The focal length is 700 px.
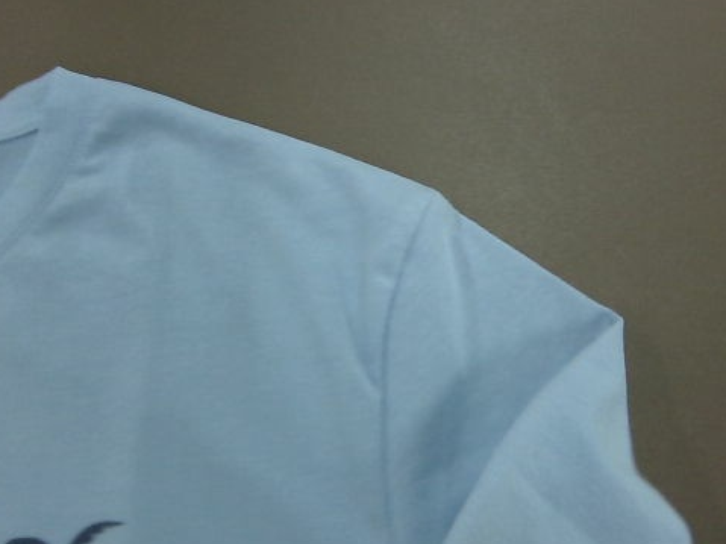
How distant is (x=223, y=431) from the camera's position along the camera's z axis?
0.239m

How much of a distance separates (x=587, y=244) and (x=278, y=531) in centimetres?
15.0

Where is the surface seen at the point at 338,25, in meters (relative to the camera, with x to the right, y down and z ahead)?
(-0.011, -0.109, 0.307)

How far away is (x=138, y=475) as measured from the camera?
23.4cm

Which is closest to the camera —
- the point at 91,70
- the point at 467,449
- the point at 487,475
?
the point at 487,475

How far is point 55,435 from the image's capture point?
24.0 cm

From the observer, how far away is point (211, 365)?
0.248 meters

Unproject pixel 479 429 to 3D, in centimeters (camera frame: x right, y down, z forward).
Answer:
(3.8, 5.2, 23.0)

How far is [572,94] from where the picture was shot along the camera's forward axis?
0.289 meters

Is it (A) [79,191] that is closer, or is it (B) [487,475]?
(B) [487,475]

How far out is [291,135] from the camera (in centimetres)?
28.5

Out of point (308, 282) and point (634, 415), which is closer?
point (634, 415)

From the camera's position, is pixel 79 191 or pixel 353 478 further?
pixel 79 191

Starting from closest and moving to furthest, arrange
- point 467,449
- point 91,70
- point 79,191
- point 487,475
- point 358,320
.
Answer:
point 487,475 → point 467,449 → point 358,320 → point 79,191 → point 91,70

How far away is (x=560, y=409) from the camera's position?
21.3cm

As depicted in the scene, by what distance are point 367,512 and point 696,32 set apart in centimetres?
24.2

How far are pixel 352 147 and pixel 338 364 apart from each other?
0.295 feet

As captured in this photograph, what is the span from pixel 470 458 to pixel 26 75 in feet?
0.792

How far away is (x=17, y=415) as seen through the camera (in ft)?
0.796

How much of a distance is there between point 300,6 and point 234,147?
7.8 centimetres

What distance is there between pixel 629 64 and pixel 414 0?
97mm

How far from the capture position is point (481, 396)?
23.8 centimetres

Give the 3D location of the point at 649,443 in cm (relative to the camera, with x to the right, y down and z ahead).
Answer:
(9.6, 5.7, 23.3)
